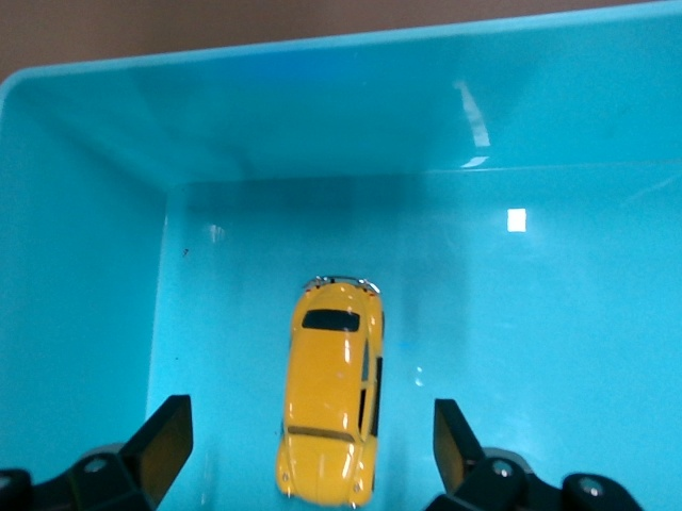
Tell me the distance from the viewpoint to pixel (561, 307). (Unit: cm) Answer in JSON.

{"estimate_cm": 21}

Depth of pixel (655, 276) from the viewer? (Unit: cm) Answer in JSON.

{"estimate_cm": 20}

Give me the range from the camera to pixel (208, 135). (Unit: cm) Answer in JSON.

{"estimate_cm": 20}

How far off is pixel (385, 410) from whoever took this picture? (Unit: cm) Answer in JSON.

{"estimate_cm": 21}

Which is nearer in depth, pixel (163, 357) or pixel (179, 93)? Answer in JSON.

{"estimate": "pixel (179, 93)"}

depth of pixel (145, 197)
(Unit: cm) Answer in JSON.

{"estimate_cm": 23}

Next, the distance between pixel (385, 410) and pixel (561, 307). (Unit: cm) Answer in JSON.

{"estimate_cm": 10}

